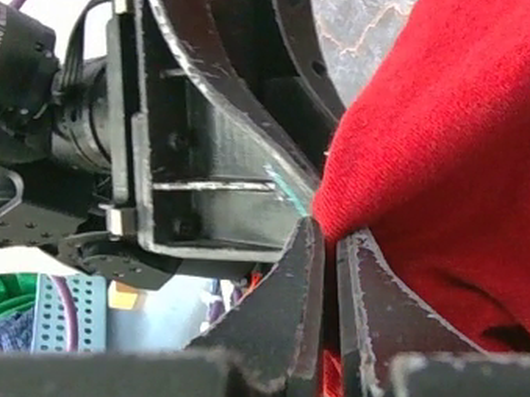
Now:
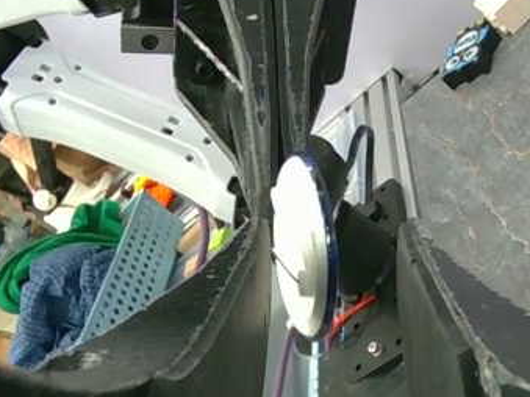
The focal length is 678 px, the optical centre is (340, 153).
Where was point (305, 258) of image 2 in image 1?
moved
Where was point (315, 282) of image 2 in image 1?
moved
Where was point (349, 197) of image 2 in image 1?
hidden
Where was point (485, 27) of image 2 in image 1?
out of view
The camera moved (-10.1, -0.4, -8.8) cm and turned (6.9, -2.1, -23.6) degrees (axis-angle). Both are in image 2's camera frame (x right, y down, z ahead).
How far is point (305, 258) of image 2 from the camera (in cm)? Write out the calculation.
In image 1: it moved, so can't triangulate
Depth by eye ≈ 15.2 cm
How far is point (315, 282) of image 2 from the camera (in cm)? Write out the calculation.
In image 1: it moved, so can't triangulate
Depth by eye ≈ 14.8 cm
